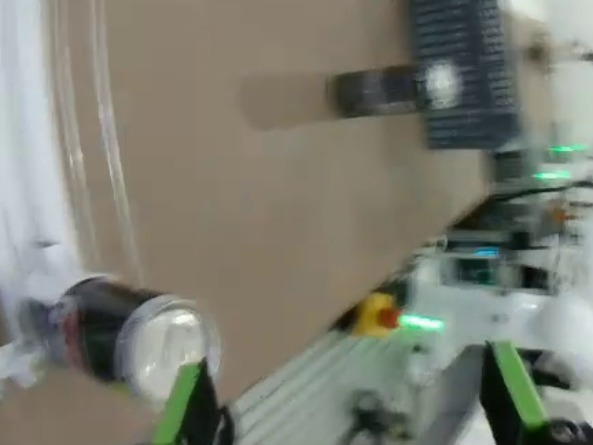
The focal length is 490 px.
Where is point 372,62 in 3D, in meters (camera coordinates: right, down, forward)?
(0.105, -0.226, 0.669)

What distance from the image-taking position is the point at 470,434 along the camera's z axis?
1.109 meters

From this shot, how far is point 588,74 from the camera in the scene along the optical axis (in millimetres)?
3345

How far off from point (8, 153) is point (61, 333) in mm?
126

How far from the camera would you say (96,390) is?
13.45 inches

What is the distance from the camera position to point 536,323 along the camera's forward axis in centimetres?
81.0

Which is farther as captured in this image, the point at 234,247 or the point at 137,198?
the point at 234,247

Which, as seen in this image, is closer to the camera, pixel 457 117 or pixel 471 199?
pixel 457 117

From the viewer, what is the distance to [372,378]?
36.61 inches

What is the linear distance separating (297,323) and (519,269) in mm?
2605

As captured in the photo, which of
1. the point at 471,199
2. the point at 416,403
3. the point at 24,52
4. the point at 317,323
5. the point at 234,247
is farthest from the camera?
the point at 416,403

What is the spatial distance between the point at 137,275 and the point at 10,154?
0.452ft

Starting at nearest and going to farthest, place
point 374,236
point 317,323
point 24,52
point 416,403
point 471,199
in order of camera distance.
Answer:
point 24,52 → point 317,323 → point 374,236 → point 471,199 → point 416,403

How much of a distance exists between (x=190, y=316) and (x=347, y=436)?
733mm

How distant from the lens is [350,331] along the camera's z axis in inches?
32.97

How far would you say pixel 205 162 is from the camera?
0.431m

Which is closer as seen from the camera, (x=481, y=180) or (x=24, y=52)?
(x=24, y=52)

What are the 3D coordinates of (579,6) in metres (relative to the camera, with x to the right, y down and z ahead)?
(2.483, -1.947, 3.622)

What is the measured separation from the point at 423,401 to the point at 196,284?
86.9 centimetres

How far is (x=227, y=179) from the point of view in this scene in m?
0.452

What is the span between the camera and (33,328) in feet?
0.940

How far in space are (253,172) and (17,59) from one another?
25.0 cm

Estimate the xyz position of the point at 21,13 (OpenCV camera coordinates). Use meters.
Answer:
(-0.190, -0.141, 0.284)
